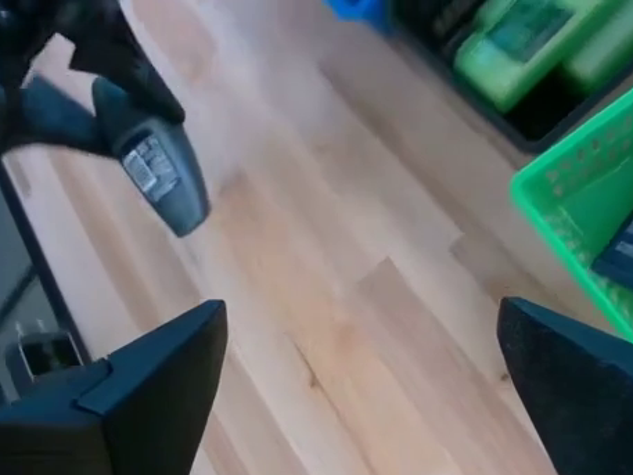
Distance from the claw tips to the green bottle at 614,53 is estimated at 184 mm.
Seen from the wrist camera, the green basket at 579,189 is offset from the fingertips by 114 mm right.
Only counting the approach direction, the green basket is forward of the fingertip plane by 126 mm.
